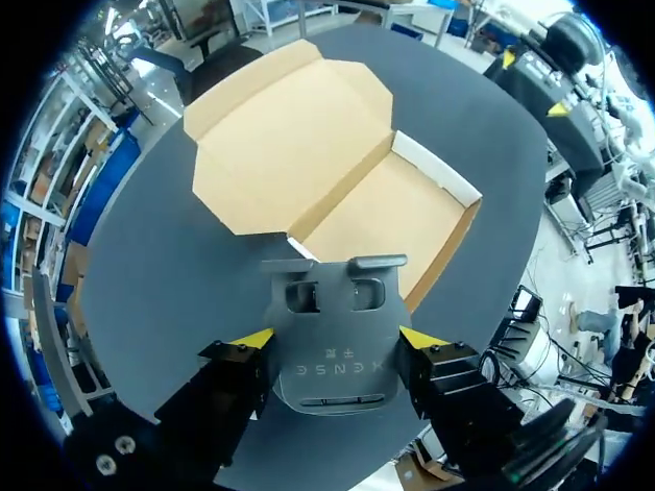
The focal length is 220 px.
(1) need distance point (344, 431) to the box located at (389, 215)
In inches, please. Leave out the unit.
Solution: 11.3
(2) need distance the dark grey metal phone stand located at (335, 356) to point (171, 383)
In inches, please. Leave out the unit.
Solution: 12.6
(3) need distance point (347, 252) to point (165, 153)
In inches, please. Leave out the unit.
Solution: 16.2
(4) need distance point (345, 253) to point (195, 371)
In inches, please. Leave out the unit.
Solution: 10.6
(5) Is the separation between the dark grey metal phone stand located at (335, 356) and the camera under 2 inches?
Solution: no
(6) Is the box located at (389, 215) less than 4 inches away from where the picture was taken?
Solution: no
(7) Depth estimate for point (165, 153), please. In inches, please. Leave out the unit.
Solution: 12.8
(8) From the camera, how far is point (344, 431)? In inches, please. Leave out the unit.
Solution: 8.1
